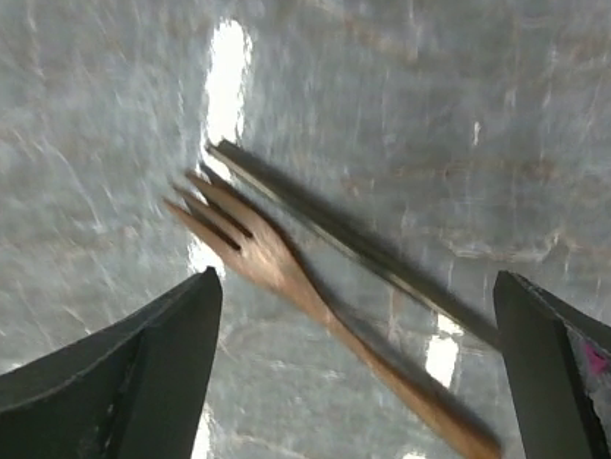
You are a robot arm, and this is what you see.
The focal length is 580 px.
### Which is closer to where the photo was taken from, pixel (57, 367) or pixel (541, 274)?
Pixel (57, 367) is closer to the camera.

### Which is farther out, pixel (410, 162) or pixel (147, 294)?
Pixel (147, 294).

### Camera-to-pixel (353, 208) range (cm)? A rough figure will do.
The depth is 21 cm.

